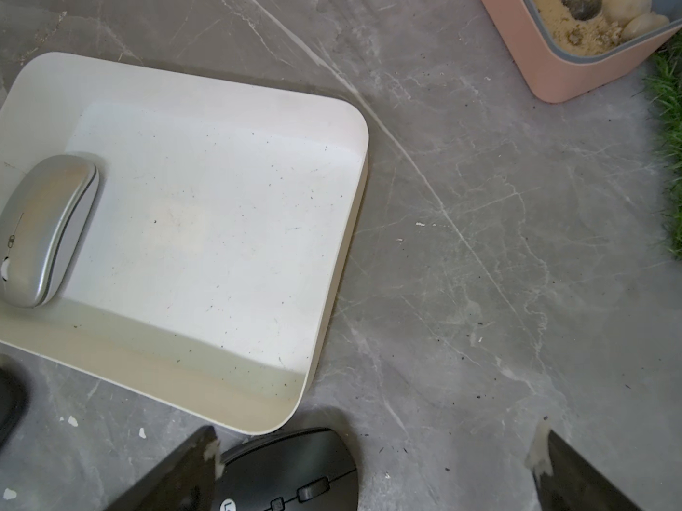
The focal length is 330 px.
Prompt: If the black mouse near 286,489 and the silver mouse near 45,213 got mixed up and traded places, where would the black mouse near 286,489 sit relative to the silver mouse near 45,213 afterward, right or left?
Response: Left.

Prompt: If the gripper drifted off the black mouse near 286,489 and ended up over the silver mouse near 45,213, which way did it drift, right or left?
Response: Left.

